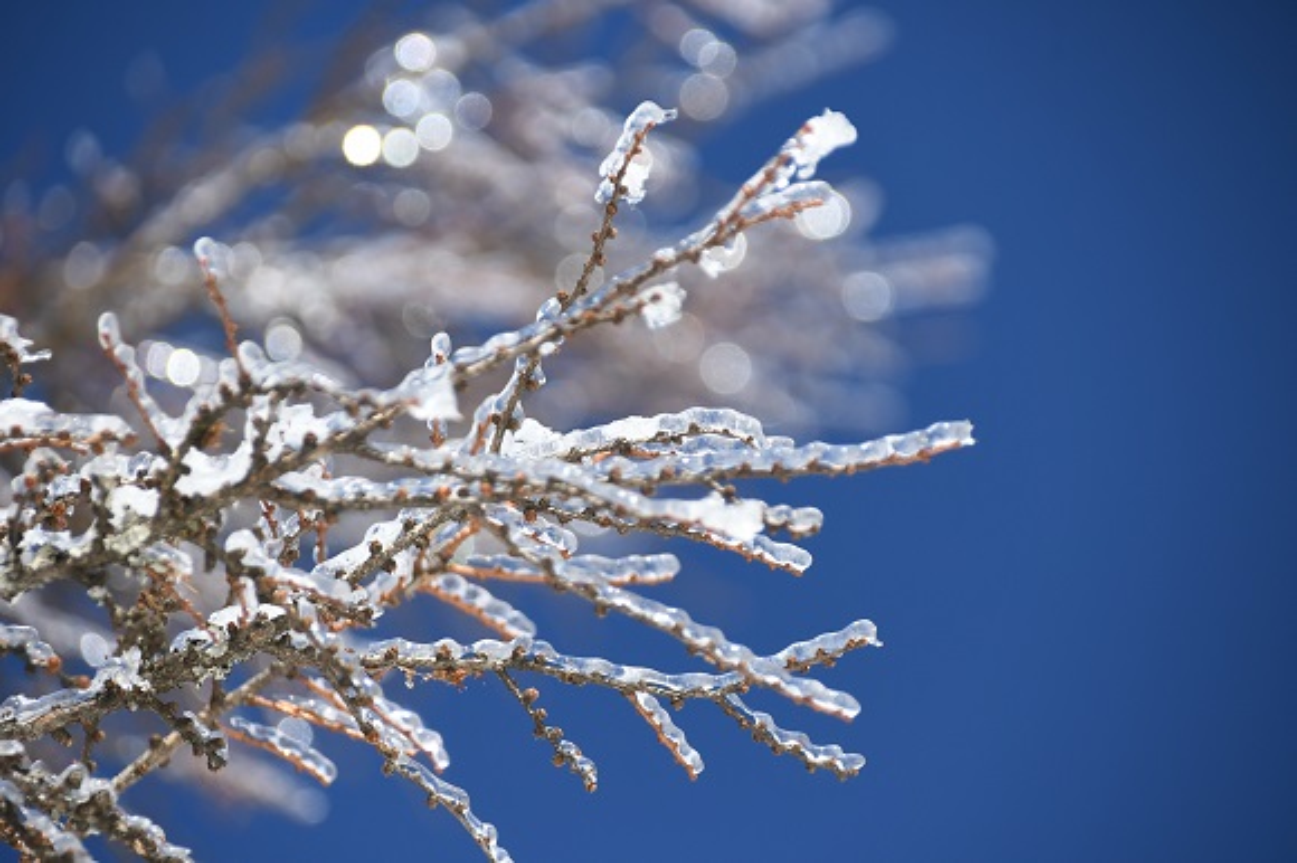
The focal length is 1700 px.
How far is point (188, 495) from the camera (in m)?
0.549
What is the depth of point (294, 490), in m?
0.545
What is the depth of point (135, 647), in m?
0.594
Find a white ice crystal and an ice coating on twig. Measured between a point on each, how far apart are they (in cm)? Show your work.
White ice crystal: pixel (625, 153), depth ≈ 58.8 cm
Ice coating on twig: pixel (792, 741), depth ≈ 60.3 cm
Offset in the image plane ≈ 21.5 cm
Depth offset = 60.3 - 58.8 = 1.5 cm
Distance = √(offset in the image plane² + depth offset²) = √(21.5² + 1.5²) = 21.6 cm
